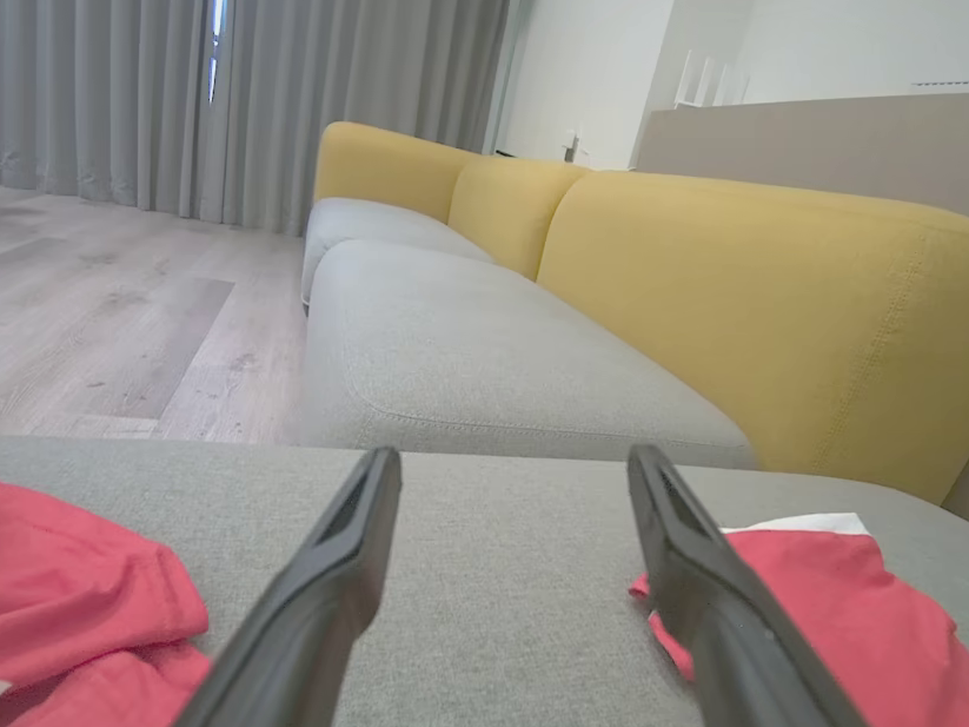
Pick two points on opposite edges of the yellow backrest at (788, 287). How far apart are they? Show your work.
Real size ≈ 40.5 cm
Edge pixels: (757, 450), (807, 191)
Size in pixels = √((807 - 757)² + (450 - 191)²) = 264 px
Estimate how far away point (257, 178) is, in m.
3.12
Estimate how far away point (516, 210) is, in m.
1.82
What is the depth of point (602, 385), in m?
0.76
